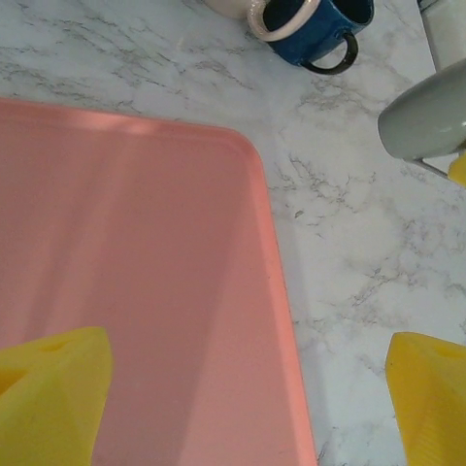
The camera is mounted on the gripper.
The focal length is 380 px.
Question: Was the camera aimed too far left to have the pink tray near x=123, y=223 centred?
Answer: no

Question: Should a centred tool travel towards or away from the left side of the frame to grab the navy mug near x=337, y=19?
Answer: away from

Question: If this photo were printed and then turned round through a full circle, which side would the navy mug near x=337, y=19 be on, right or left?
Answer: right

